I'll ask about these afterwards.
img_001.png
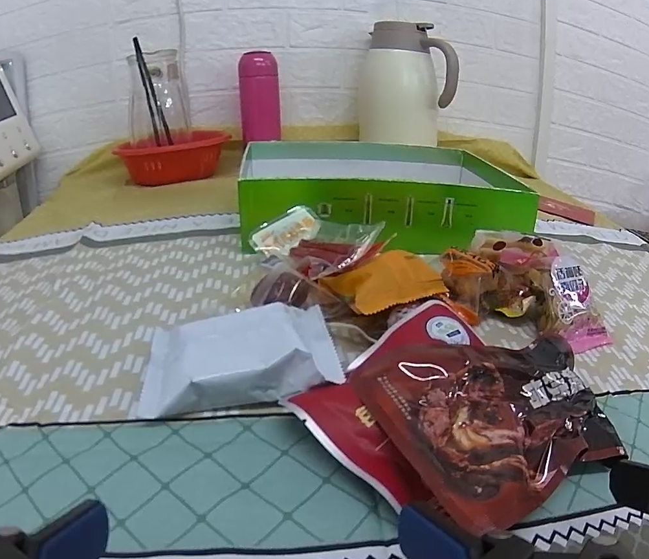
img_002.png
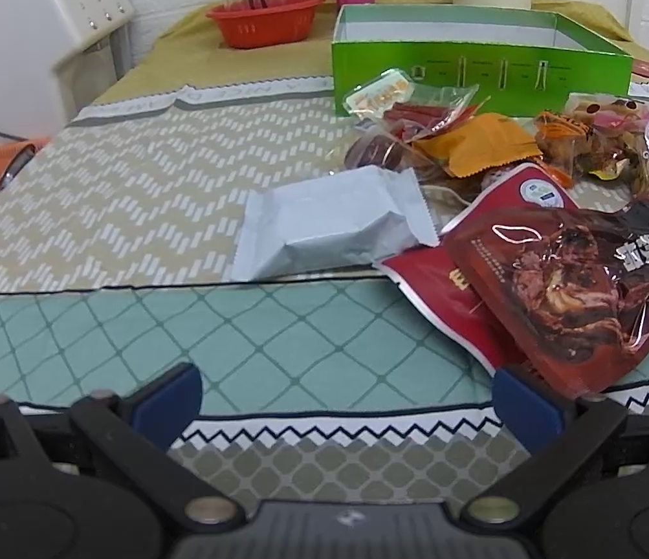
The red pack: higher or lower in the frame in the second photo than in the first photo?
higher
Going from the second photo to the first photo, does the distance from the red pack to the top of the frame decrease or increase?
increase
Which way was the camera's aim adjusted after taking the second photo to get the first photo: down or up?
up
